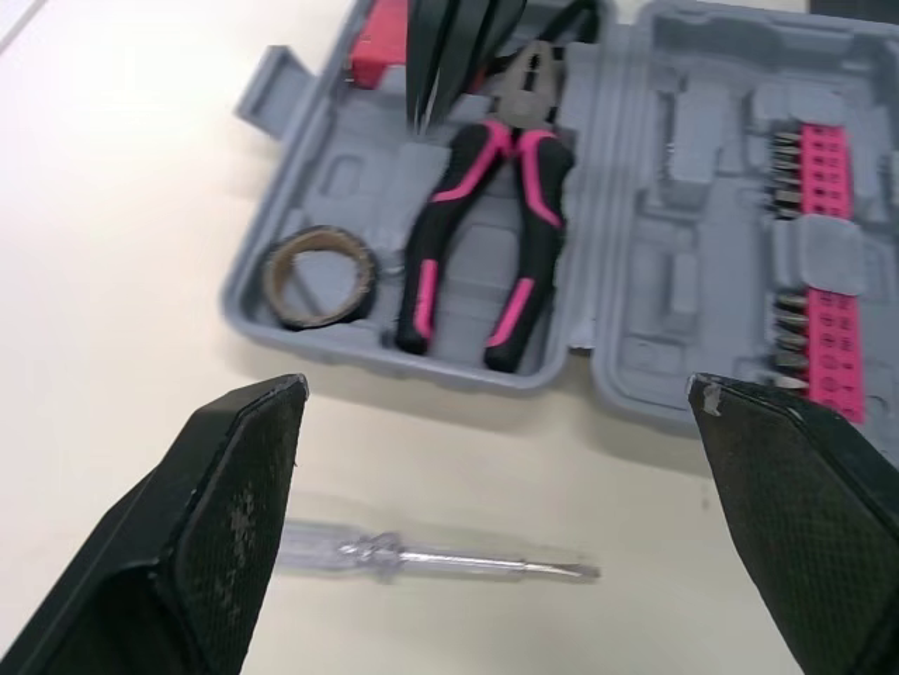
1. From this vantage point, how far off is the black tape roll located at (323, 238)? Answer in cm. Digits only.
20.7
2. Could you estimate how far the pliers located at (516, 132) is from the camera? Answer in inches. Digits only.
8.9
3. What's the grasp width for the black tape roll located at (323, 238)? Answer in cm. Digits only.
4.1
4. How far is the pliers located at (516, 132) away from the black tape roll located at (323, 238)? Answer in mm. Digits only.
89
